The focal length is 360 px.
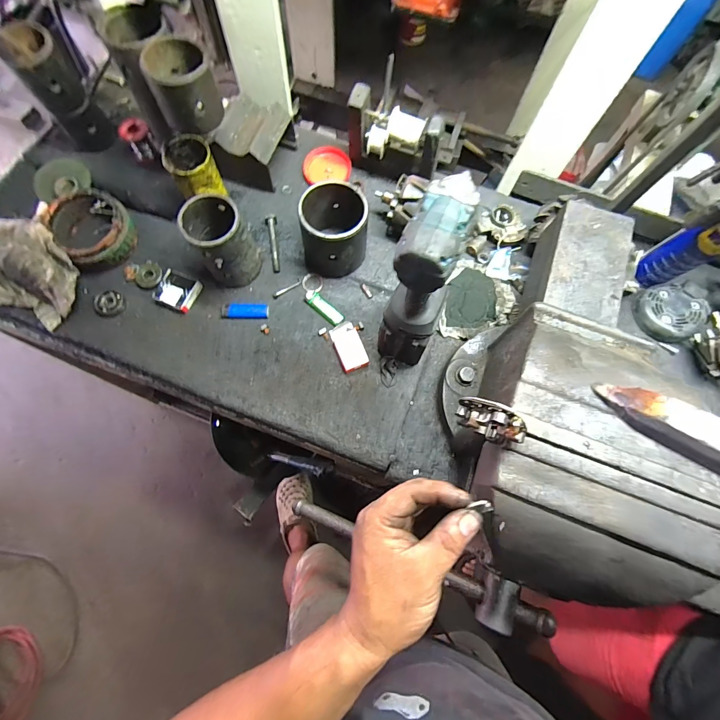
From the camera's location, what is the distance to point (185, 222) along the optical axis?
1.776 feet

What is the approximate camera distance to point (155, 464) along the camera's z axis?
1358 mm

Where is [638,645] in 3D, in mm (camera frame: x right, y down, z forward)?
(500, 512, 652)

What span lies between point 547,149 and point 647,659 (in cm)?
96.7

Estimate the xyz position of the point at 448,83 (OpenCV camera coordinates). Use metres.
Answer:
(0.533, -1.674, 2.194)

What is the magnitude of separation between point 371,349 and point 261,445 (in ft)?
2.120

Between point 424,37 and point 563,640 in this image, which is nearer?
point 563,640

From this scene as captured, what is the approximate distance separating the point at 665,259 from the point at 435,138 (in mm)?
438

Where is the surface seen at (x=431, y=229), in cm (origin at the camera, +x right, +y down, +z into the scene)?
(6.7, -12.3, 34.2)

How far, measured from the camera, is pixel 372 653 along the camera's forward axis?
10.58 inches

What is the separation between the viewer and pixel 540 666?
1.073m

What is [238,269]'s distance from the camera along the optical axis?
598 millimetres

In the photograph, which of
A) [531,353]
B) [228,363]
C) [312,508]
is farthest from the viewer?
[228,363]

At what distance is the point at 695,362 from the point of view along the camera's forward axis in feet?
2.040

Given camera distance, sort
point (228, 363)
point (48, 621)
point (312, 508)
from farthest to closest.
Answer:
point (48, 621) > point (228, 363) > point (312, 508)

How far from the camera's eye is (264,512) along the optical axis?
4.361ft

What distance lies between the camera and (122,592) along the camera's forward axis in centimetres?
122.0

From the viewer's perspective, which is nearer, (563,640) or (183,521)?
(563,640)

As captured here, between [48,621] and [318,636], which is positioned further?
[48,621]

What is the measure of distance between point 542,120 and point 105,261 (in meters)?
0.853

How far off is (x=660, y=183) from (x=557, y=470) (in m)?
0.921

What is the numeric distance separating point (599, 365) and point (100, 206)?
30.06 inches

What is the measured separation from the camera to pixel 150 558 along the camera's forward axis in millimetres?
1268
